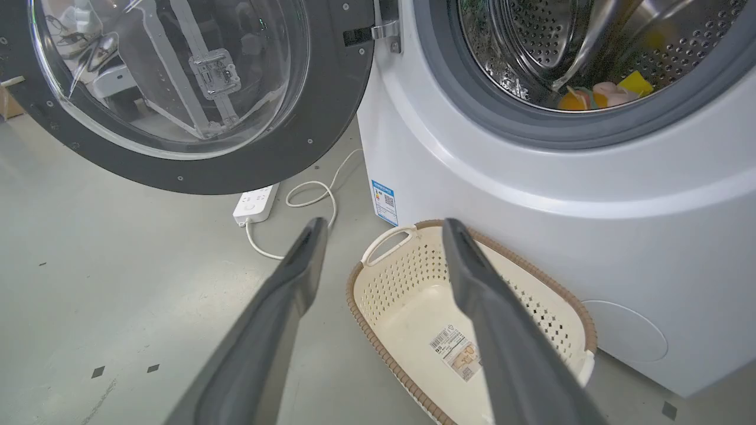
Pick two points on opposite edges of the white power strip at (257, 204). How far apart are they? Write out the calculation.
Physical size: about 11.5 cm
Opposite edges: (233, 212), (273, 200)
Size in the image = sqrt((273 - 233)^2 + (212 - 200)^2) = 42 px
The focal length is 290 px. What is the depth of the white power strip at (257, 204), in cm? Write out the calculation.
Depth = focal length * physical size / size in the image = 290 * 11.5 / 42 = 79.4 cm
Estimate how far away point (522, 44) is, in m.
0.630
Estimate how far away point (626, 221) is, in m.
0.302
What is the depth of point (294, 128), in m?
0.437
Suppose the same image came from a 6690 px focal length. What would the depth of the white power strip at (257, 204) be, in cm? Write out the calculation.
Depth = focal length * physical size / size in the image = 6690 * 11.5 / 42 = 1831.8 cm
